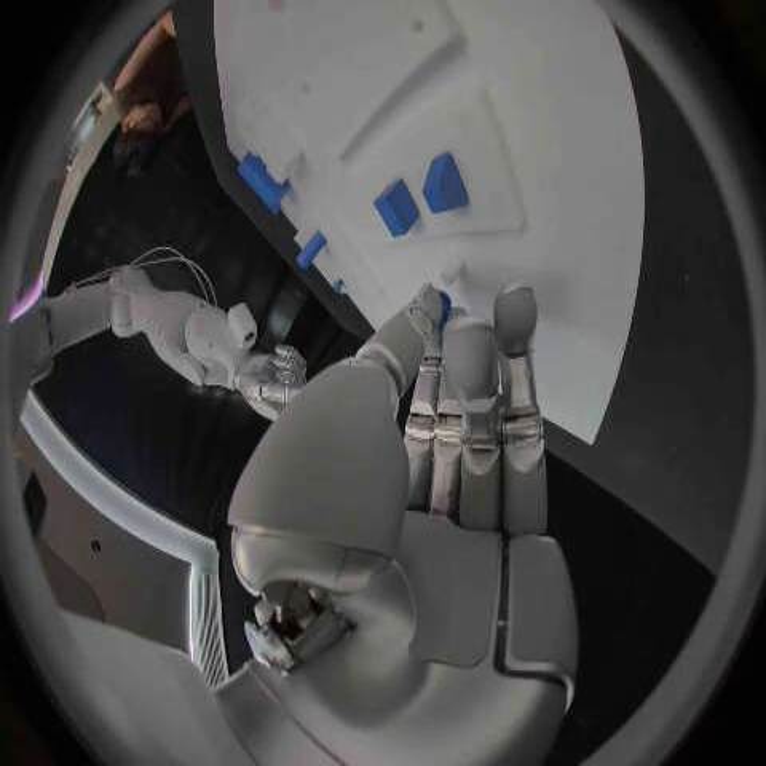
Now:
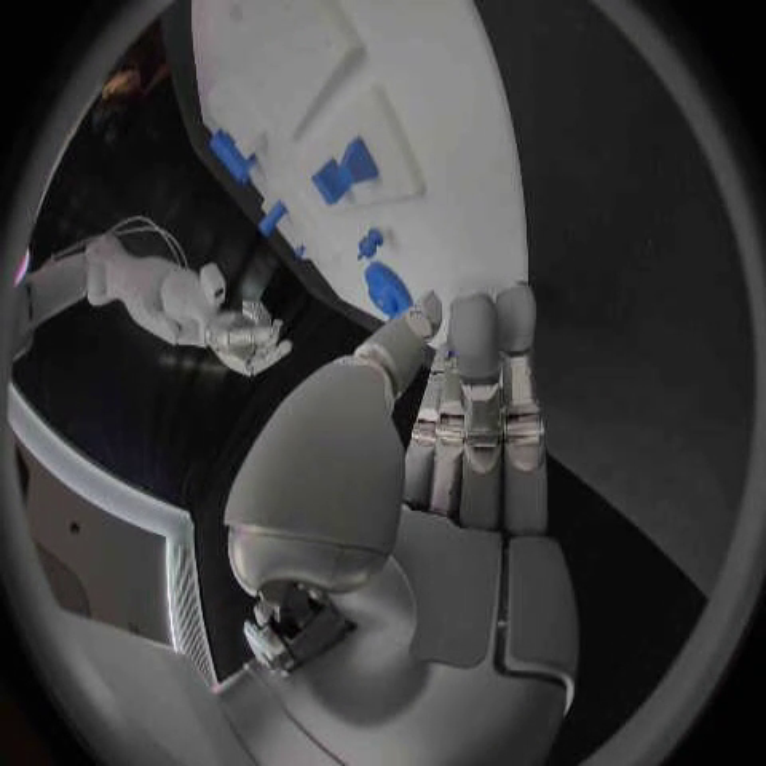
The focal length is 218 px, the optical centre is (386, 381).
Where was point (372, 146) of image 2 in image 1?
[463, 164]
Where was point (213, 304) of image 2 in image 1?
[242, 347]
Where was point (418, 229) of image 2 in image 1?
[505, 267]
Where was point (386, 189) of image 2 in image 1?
[475, 219]
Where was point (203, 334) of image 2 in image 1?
[231, 379]
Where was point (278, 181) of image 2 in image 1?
[317, 208]
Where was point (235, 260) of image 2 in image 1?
[262, 296]
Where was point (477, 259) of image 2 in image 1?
[575, 306]
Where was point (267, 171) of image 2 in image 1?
[303, 198]
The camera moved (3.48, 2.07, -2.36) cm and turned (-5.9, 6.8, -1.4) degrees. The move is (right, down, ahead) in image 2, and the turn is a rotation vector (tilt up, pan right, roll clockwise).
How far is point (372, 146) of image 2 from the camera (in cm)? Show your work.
Match in image 1: (463, 164)
Lens distortion: too large to triangulate
Depth by eye ≈ 9.2 cm
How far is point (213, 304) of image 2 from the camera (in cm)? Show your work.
Match in image 1: (242, 347)
Lens distortion: too large to triangulate
Depth by eye ≈ 24.7 cm
